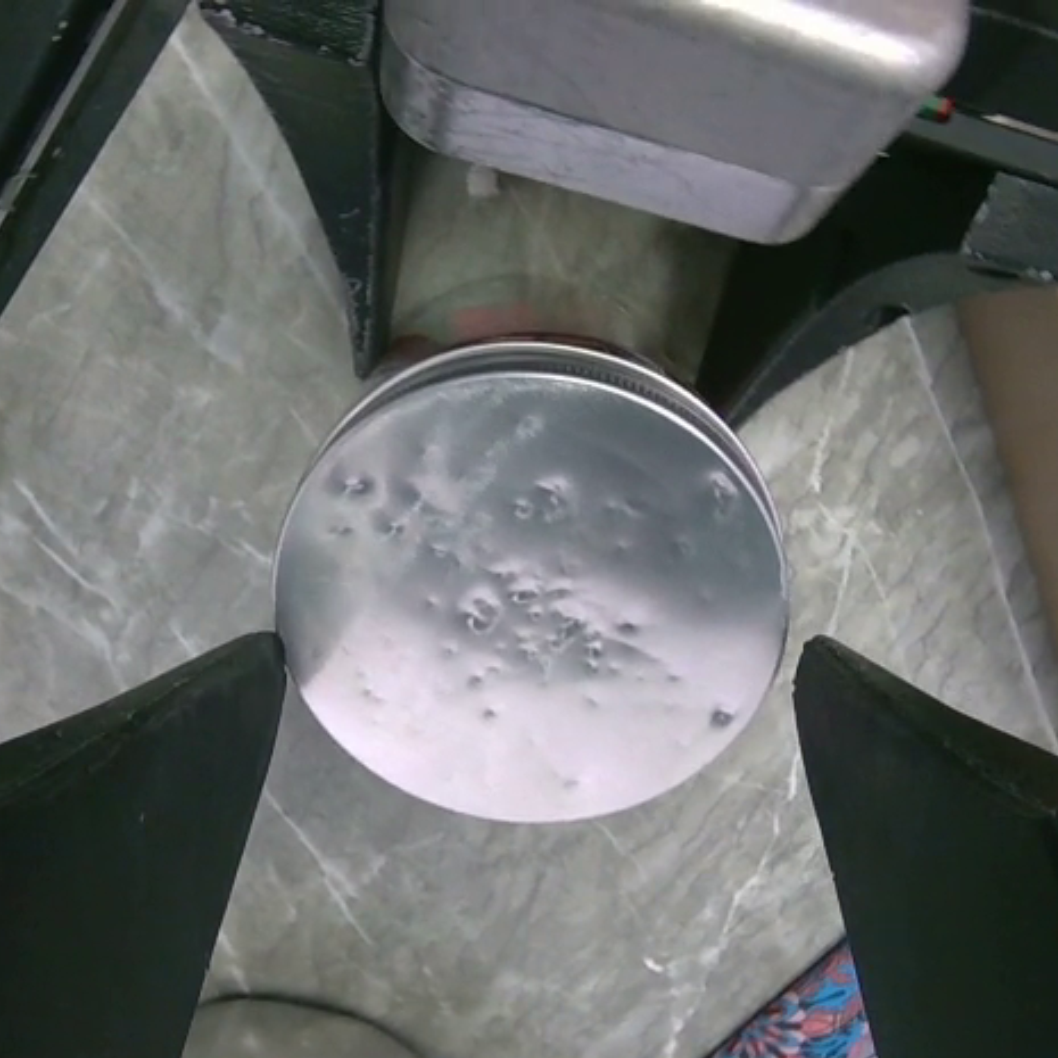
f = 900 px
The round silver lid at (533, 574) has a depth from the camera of 139 millimetres.
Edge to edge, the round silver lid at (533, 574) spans 80 millimetres.
